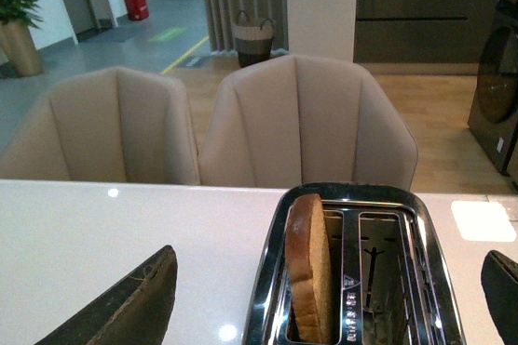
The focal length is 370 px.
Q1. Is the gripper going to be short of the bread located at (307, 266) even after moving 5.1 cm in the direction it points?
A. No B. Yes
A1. B

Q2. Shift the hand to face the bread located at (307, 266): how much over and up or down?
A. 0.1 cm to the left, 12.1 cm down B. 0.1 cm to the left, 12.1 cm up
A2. A

